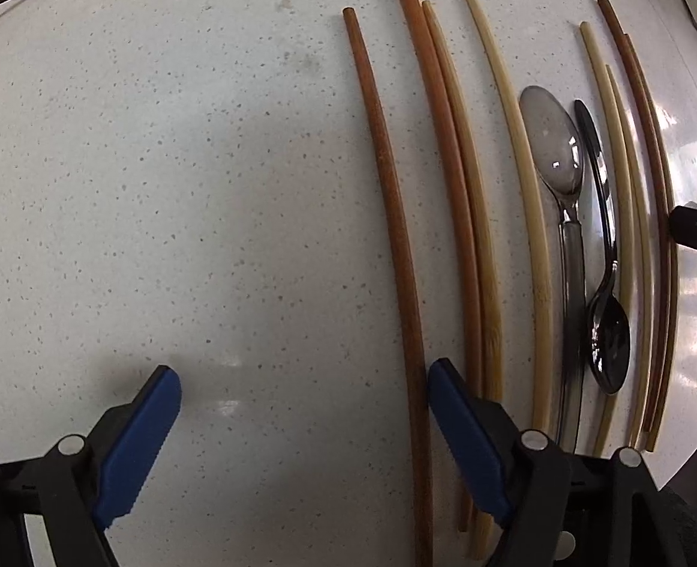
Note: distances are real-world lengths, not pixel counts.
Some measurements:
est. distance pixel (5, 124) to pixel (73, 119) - 46 millimeters
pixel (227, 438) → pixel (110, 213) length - 91 millimeters
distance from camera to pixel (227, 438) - 117 millimeters
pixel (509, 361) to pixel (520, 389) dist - 14 millimeters
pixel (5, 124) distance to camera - 101 millimeters
